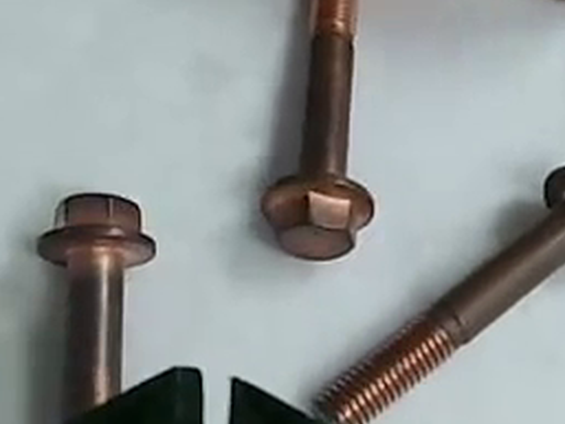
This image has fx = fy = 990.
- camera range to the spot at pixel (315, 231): 173 mm
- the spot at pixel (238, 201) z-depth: 188 mm
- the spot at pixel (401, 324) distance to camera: 183 mm
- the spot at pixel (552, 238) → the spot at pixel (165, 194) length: 72 mm
